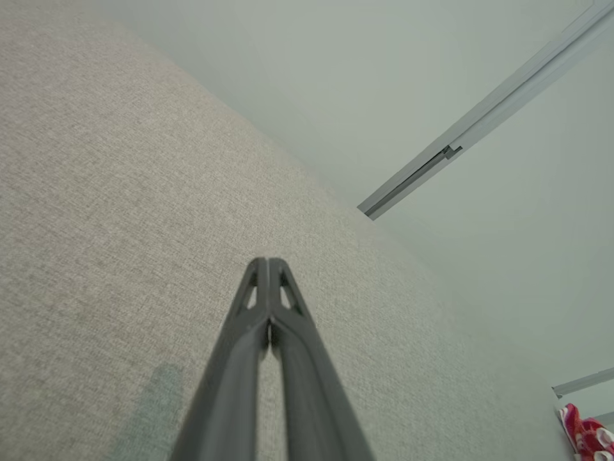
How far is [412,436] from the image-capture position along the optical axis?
0.740ft

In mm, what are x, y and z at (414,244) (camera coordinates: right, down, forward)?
(260, 34, 812)

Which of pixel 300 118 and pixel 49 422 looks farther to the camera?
pixel 300 118

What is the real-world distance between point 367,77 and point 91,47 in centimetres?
45.0

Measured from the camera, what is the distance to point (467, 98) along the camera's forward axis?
58.4 cm

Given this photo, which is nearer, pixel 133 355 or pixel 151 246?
pixel 133 355

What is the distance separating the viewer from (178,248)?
0.593 feet

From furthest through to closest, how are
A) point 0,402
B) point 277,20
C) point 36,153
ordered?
point 277,20, point 36,153, point 0,402

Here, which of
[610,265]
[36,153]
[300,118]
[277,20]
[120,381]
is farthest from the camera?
[610,265]

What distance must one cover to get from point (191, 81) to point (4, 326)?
0.320 m

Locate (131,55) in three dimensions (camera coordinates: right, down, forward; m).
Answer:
(-0.173, -0.173, 0.286)

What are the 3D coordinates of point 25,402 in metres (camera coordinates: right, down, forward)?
(-0.101, 0.062, 0.100)

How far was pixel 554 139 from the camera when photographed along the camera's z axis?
2.058 ft

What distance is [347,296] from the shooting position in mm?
270

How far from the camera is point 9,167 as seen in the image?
13.8 centimetres

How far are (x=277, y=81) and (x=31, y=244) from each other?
53.0cm

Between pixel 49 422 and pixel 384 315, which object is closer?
pixel 49 422

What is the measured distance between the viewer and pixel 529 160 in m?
0.658

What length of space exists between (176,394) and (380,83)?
0.585 metres

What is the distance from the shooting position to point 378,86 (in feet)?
1.900

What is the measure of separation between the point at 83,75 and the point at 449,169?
2.164ft

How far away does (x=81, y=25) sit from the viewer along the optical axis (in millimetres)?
264

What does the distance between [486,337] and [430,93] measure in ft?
1.367
